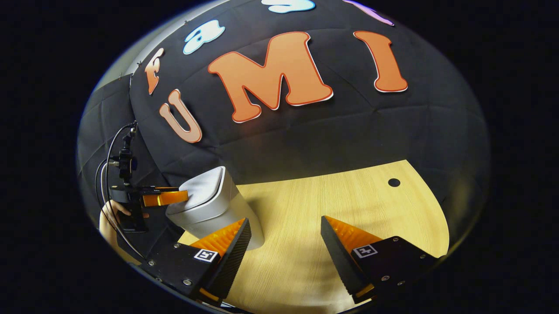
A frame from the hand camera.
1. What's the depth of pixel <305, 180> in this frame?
67.7 centimetres
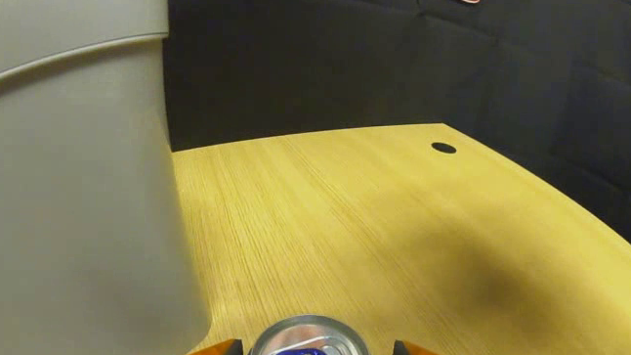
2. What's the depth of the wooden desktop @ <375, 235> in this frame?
37.9 centimetres
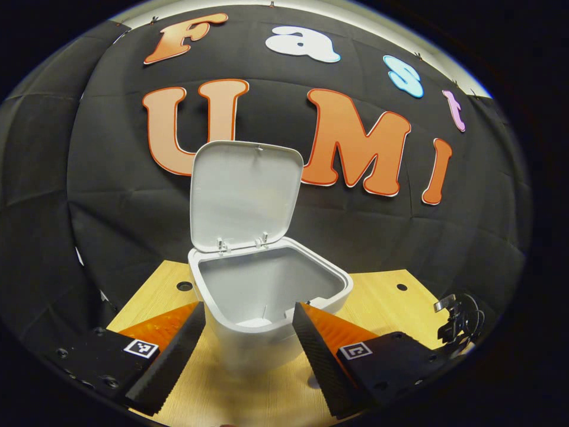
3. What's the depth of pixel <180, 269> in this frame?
64.4 centimetres
